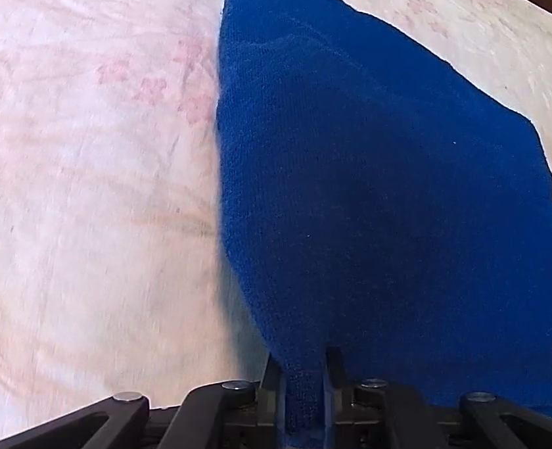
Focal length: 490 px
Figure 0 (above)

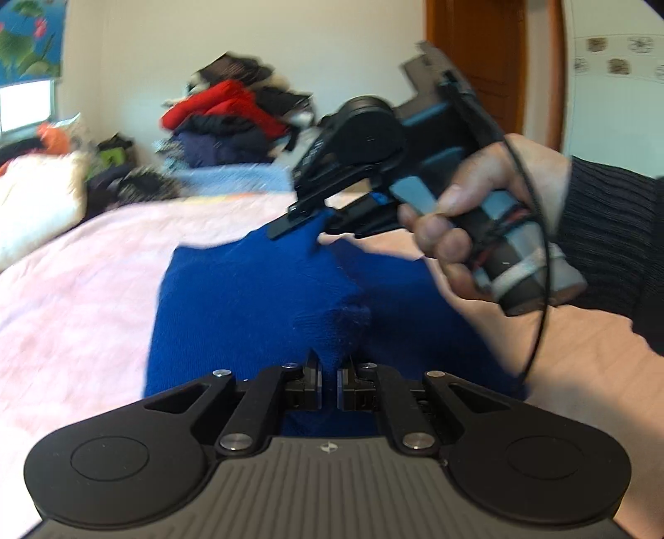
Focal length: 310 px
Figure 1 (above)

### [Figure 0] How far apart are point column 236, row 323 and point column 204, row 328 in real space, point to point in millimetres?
13 mm

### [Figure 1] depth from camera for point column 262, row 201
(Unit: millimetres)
554 mm

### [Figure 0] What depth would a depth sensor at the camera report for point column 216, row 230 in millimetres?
207 mm

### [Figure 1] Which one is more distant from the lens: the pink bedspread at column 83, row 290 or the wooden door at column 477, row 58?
The wooden door

